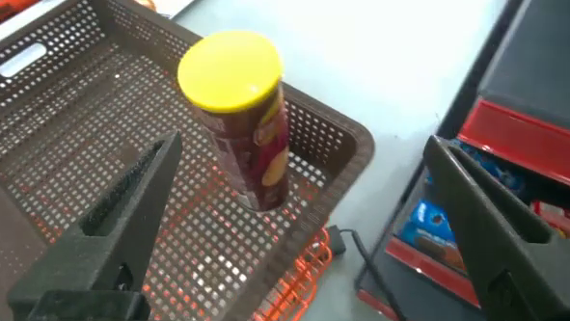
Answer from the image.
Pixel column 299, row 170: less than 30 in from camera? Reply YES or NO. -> YES.
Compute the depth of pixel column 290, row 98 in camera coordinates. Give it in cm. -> 37.3 cm.
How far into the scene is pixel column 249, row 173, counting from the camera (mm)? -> 278 mm.
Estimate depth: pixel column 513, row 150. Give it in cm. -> 28.0 cm.
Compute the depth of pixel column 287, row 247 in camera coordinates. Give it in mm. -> 286 mm.
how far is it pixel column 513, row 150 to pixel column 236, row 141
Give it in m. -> 0.242 m.
